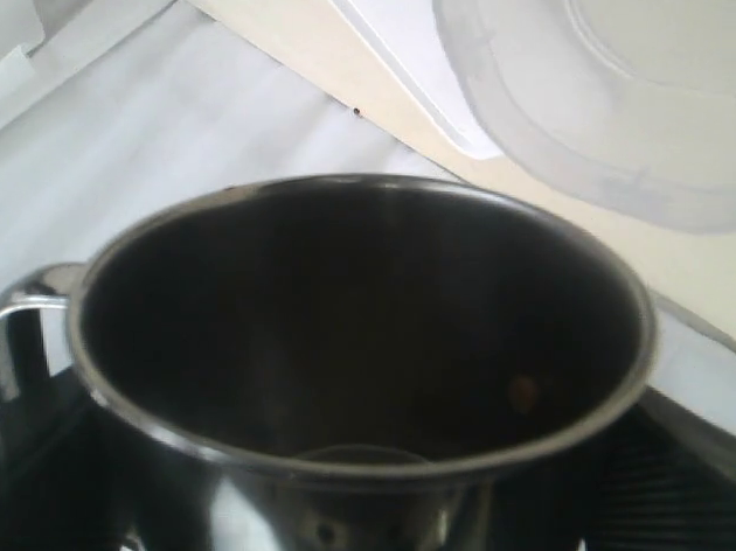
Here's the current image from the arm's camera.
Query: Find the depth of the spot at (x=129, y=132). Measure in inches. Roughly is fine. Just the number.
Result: 27
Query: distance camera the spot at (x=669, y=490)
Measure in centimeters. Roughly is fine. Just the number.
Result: 8
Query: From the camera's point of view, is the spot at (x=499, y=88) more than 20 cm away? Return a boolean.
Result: False
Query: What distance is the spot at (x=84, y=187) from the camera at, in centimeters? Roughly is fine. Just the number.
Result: 67
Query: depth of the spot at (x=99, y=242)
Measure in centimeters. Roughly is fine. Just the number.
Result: 64
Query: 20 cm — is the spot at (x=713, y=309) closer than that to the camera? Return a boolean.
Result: False
